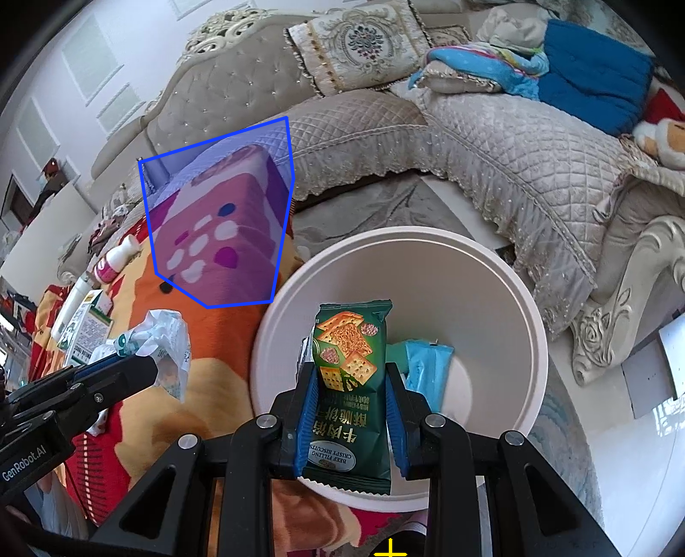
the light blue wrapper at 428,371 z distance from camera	38.8 cm
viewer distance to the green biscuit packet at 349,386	10.7 cm
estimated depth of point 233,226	27.1 cm
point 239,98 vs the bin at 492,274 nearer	the bin at 492,274
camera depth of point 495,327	25.0 cm
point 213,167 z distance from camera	47.4 cm
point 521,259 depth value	52.9 cm
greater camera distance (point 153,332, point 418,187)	point 418,187
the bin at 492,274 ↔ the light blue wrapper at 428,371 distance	21.2 cm
